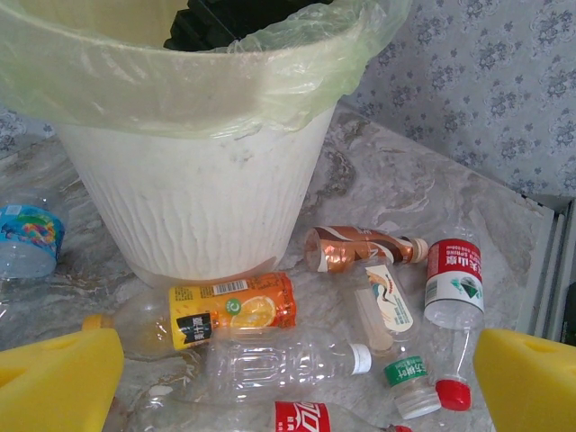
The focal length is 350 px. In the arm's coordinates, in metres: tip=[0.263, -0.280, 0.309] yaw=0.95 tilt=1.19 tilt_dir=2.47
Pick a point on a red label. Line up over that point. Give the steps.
Red label: at (294, 416)
Where the gripper would land: below the picture
Offset right in the picture: about 0.028 m
Offset up in the picture: about 0.038 m
Picture right, in the arm's axes = (cos(yaw), sin(yaw)) = (cos(0.95), sin(0.95)) = (0.582, 0.813)
Picture up, in the arm's axes = (-sin(yaw), cos(yaw)) = (-0.813, 0.582)
Move = offset right * picture right + offset up * picture up = 0.028 * (0.582, 0.813) + 0.038 * (-0.813, 0.582) = (-0.015, 0.045) m
Goal = tip + move = (0.263, -0.280) + (-0.015, 0.045) = (0.248, -0.235) m
Length of the move = sqrt((-0.015)^2 + 0.045^2) = 0.047 m
Lined up already (within 0.02 m)? 0.047 >= 0.02, so no
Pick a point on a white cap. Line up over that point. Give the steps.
White cap: at (363, 357)
Where the gripper would land: below the picture
Offset right in the picture: about 0.100 m
Offset up in the picture: about 0.101 m
Picture right, in the arm's axes = (cos(yaw), sin(yaw)) = (cos(0.95), sin(0.95)) = (0.582, 0.813)
Picture up, in the arm's axes = (-sin(yaw), cos(yaw)) = (-0.813, 0.582)
Move = offset right * picture right + offset up * picture up = 0.100 * (0.582, 0.813) + 0.101 * (-0.813, 0.582) = (-0.024, 0.140) m
Goal = tip + move = (0.263, -0.280) + (-0.024, 0.140) = (0.239, -0.140) m
Length of the move = sqrt((-0.024)^2 + 0.140^2) = 0.142 m
Lined up already (within 0.02 m)? 0.142 >= 0.02, so no
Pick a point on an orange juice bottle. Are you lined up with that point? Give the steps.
Orange juice bottle: at (158, 323)
Where the gripper would land: below the picture
Offset right in the picture: about -0.101 m
Offset up in the picture: about 0.111 m
Picture right, in the arm's axes = (cos(yaw), sin(yaw)) = (cos(0.95), sin(0.95)) = (0.582, 0.813)
Picture up, in the arm's axes = (-sin(yaw), cos(yaw)) = (-0.813, 0.582)
Move = offset right * picture right + offset up * picture up = -0.101 * (0.582, 0.813) + 0.111 * (-0.813, 0.582) = (-0.149, -0.018) m
Goal = tip + move = (0.263, -0.280) + (-0.149, -0.018) = (0.114, -0.298) m
Length of the move = sqrt((-0.149)^2 + (-0.018)^2) = 0.150 m
Lined up (within 0.02 m)? 0.150 >= 0.02, so no
